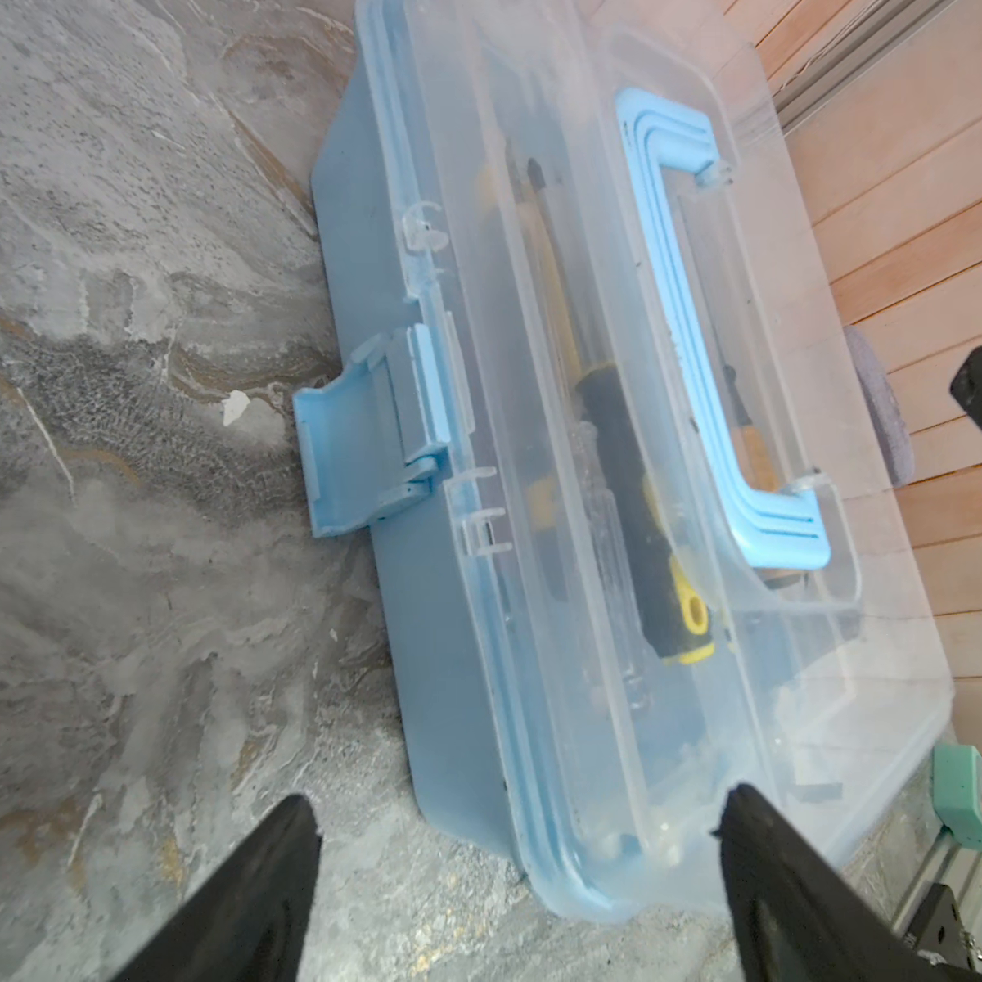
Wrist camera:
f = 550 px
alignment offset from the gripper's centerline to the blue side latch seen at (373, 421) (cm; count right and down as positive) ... (-4, -3)
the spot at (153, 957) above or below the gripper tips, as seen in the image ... below
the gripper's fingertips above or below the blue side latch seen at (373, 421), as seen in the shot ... below
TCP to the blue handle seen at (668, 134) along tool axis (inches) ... 5
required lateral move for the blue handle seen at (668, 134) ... right
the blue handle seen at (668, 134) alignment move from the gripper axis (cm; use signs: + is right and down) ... (4, -11)
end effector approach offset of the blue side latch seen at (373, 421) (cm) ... 10
